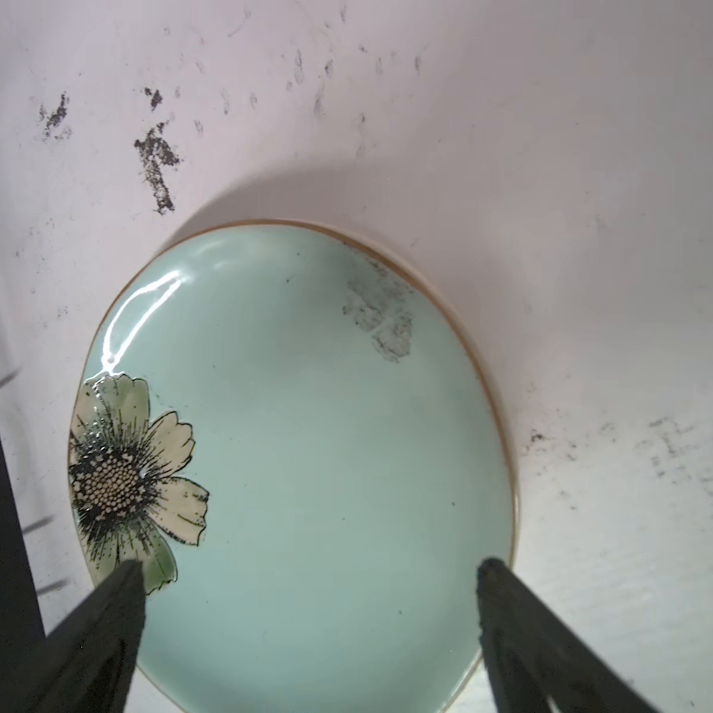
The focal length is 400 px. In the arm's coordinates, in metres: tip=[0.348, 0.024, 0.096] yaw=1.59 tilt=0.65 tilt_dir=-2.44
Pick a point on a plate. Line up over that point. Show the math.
Plate: at (287, 461)
Spot straight below the gripper: (383, 493)
Error right in the picture ≈ -0.043 m
Error up in the picture ≈ 0.008 m
Picture right, in the arm's axes = (cos(yaw), sin(yaw)) = (cos(1.59), sin(1.59)) = (-0.019, 1.000)
Picture up, in the arm's axes = (-sin(yaw), cos(yaw)) = (-1.000, -0.019)
Move = error right × picture right + error up × picture up = -0.043 × (-0.019, 1.000) + 0.008 × (-1.000, -0.019) = (-0.007, -0.043) m
Target = tip + move = (0.348, 0.024) + (-0.007, -0.043) = (0.341, -0.019) m
Distance to move = √((-0.007)² + (-0.043)²) = 0.044 m
Lined up already (within 0.02 m)? 0.044 ≥ 0.02, so no
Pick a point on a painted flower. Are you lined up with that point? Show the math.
Painted flower: at (133, 501)
Spot straight below the gripper: (383, 493)
Error right in the picture ≈ -0.125 m
Error up in the picture ≈ -0.017 m
Picture right, in the arm's axes = (cos(yaw), sin(yaw)) = (cos(1.59), sin(1.59)) = (-0.019, 1.000)
Picture up, in the arm's axes = (-sin(yaw), cos(yaw)) = (-1.000, -0.019)
Move = error right × picture right + error up × picture up = -0.125 × (-0.019, 1.000) + (-0.017) × (-1.000, -0.019) = (0.019, -0.125) m
Target = tip + move = (0.348, 0.024) + (0.019, -0.125) = (0.367, -0.101) m
Distance to move = √(0.019² + (-0.125)²) = 0.126 m
Lined up (within 0.02 m)? 0.126 ≥ 0.02, so no
